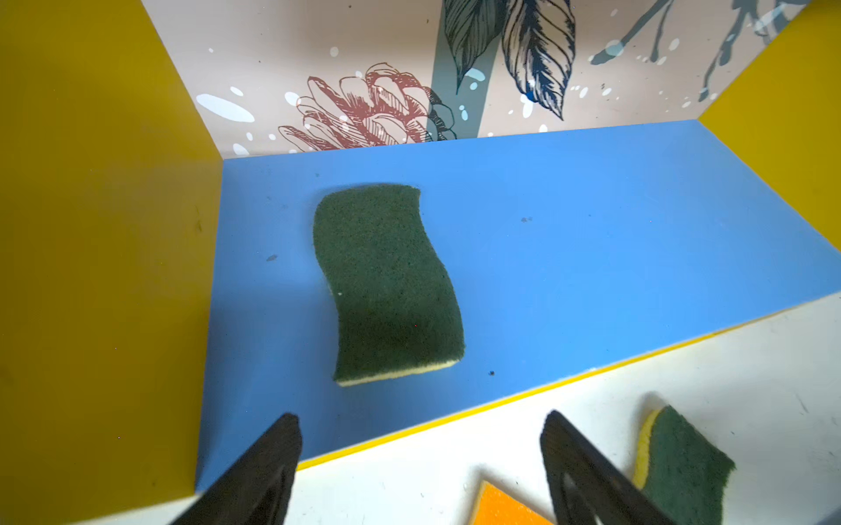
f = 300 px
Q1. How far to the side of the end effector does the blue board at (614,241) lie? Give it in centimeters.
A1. right by 15.6cm

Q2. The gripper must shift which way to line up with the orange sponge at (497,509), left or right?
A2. right

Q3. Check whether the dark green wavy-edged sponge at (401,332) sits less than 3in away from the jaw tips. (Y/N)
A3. Y

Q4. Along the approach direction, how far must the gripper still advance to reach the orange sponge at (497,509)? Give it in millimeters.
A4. 66mm

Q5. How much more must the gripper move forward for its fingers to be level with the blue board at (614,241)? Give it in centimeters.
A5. 14.8cm

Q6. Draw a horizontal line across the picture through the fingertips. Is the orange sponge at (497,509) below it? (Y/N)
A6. Y

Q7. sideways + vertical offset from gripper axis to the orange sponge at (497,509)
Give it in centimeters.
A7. right by 6.6cm and down by 19.1cm

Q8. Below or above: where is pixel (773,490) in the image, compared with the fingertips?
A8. below

